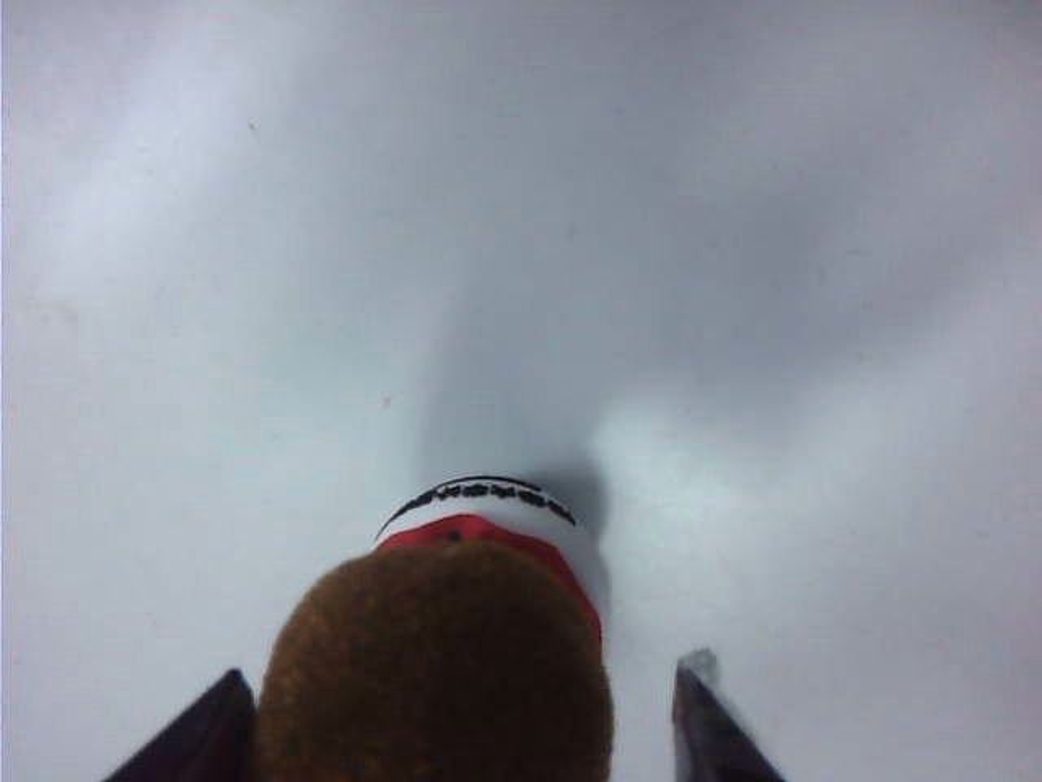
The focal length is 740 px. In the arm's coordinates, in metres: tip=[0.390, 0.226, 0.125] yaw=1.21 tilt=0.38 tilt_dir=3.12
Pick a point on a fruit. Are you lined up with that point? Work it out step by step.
Fruit: at (437, 668)
Going straight down, the gripper lands at: (461, 677)
Error right in the image ~ 0.000 m
Error up in the image ~ 0.009 m
Image right, in the arm's axes = (cos(yaw), sin(yaw)) = (cos(1.21), sin(1.21)) = (0.353, 0.936)
Image up, in the arm's axes = (-sin(yaw), cos(yaw)) = (-0.936, 0.353)
Move = error right * image right + error up * image up = 0.000 * (0.353, 0.936) + 0.009 * (-0.936, 0.353) = (-0.008, 0.003) m
New position = tip + move = (0.390, 0.226) + (-0.008, 0.003) = (0.382, 0.229) m
Distance to move = sqrt((-0.008)**2 + 0.003**2) = 0.009 m
Lined up (within 0.02 m)? 0.009 < 0.02, so yes
